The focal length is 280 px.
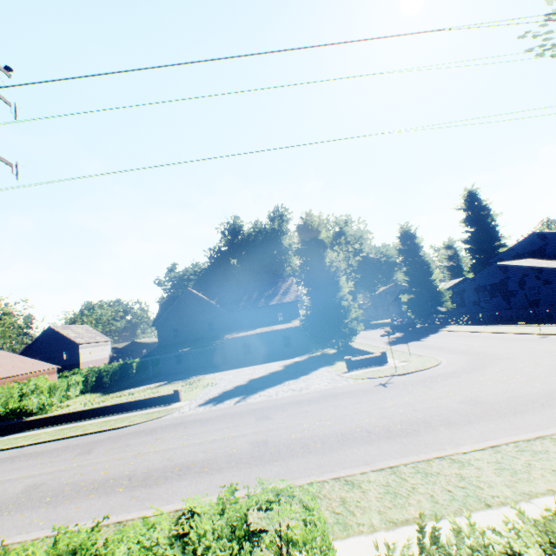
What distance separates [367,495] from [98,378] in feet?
130

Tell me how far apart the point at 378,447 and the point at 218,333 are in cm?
3309

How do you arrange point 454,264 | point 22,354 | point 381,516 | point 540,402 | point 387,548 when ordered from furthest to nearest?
point 454,264 → point 22,354 → point 540,402 → point 381,516 → point 387,548

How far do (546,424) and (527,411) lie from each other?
1.03 metres

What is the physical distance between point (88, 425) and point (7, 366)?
118ft

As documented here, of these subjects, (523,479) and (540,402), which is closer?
(523,479)

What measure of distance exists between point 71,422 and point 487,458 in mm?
22632

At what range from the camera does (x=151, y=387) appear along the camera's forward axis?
28.8 meters

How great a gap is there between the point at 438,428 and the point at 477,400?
2985 mm

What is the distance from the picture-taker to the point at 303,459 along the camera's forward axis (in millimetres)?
8375

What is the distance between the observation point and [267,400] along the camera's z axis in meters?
15.6

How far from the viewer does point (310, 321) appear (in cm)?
2939

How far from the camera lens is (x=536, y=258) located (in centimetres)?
3597

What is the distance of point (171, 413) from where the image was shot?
16391 mm

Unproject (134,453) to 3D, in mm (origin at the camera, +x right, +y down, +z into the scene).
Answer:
(-5762, 7050, 11141)

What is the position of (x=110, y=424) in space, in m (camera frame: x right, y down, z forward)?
(-9.68, 8.47, 16.09)

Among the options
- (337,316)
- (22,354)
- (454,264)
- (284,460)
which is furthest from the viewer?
(454,264)

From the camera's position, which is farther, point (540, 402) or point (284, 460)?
point (540, 402)

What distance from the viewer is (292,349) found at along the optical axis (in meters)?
34.1

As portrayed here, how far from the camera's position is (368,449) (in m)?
8.27

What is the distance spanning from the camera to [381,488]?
6.22 m

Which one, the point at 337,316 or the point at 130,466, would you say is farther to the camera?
the point at 337,316

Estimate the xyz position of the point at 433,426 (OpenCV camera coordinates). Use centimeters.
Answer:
(502, 480, 895)
